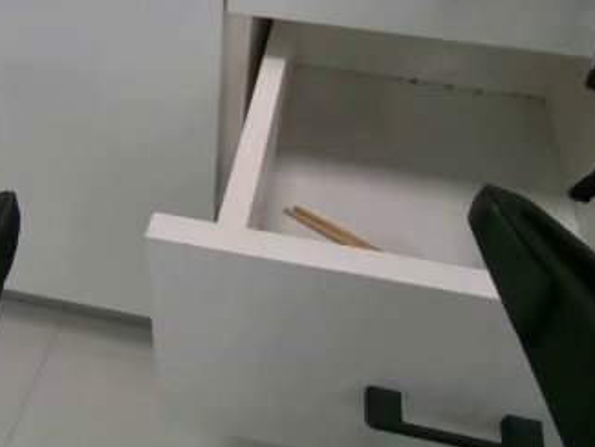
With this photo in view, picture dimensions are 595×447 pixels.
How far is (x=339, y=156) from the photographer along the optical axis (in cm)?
61.9

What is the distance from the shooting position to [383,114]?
67.3 centimetres

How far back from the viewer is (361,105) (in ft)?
2.223

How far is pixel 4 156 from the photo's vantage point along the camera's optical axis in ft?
1.885

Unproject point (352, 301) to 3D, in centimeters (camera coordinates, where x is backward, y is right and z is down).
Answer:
(-31.6, 2.7, 4.0)

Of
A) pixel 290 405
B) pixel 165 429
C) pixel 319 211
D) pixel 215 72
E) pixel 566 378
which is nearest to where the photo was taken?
pixel 566 378

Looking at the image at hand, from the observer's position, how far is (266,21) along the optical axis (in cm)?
49.4

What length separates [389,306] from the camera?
1.036ft

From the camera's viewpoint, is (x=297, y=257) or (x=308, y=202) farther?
(x=308, y=202)

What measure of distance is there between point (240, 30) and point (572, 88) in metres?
0.377

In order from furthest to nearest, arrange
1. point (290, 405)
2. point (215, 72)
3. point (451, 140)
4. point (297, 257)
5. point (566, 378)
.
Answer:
point (451, 140) > point (215, 72) > point (290, 405) > point (297, 257) > point (566, 378)

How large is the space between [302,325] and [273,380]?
0.065m

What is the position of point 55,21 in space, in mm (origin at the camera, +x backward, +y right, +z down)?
(-466, -195, -163)

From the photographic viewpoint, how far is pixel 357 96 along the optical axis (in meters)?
0.689

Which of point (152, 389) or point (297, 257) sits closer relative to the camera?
point (297, 257)

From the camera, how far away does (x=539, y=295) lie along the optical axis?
0.376 ft

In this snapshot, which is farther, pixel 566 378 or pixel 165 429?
pixel 165 429

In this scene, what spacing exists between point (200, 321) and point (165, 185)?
0.264 meters

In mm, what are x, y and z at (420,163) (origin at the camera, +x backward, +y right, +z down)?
(-629, 119, -59)

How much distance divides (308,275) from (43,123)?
1.176 ft

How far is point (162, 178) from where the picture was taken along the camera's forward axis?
0.571 meters

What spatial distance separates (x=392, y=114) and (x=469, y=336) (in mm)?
393

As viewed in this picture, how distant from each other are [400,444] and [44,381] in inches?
21.50
